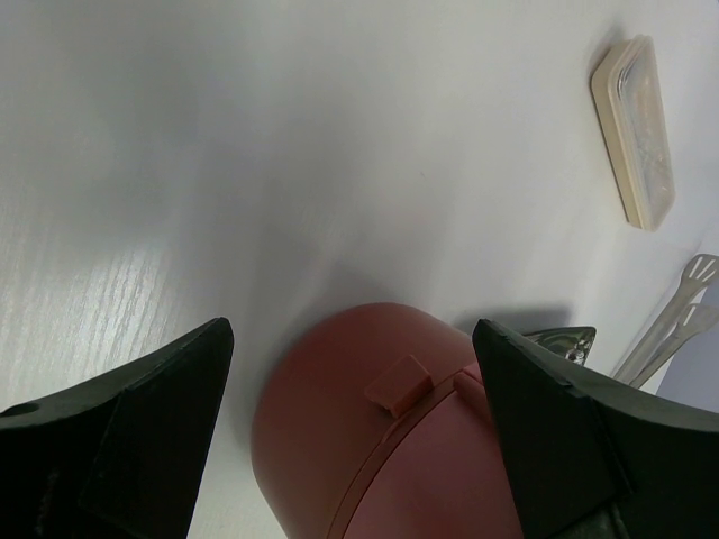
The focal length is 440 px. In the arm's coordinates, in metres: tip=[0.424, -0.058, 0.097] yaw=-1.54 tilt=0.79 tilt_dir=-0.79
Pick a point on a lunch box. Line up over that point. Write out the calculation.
Lunch box: pixel (382, 449)
Spot straight below the gripper: (254, 263)
Error right in the picture ≈ 0.012 m
Error up in the picture ≈ -0.055 m
Picture right, in the arm's axes = (cos(yaw), sin(yaw)) = (cos(-1.54), sin(-1.54)) = (0.031, -1.000)
Picture up, in the arm's axes = (-sin(yaw), cos(yaw)) = (1.000, 0.031)
Move = error right × picture right + error up × picture up = 0.012 × (0.031, -1.000) + (-0.055) × (1.000, 0.031) = (-0.055, -0.014) m
Target = tip + move = (0.424, -0.058) + (-0.055, -0.014) = (0.369, -0.072) m
Distance to move = √((-0.055)² + (-0.014)²) = 0.057 m
Lined up already (within 0.02 m)? 0.057 ≥ 0.02, so no
